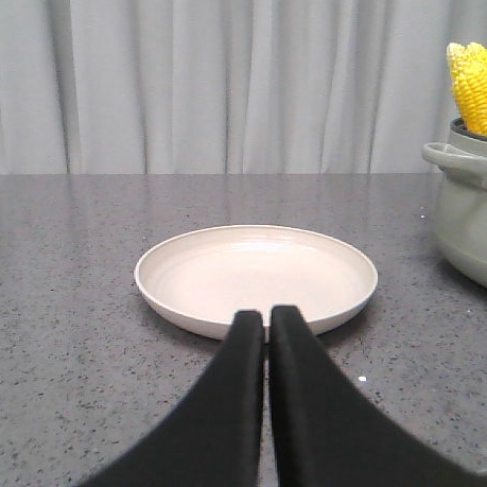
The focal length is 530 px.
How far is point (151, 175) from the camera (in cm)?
84.6
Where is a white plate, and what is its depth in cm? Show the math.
Position in the image: (203, 275)
Edges: (138, 285), (377, 275)
Size in pixels = √((377 - 138)² + (285 - 275)²) = 239 px
Physical size ≈ 19.0 cm
Depth = focal length × physical size / size in pixels = 530 × 19.0 / 239 = 42.1 cm
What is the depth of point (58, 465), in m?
0.269
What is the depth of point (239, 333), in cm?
10.1
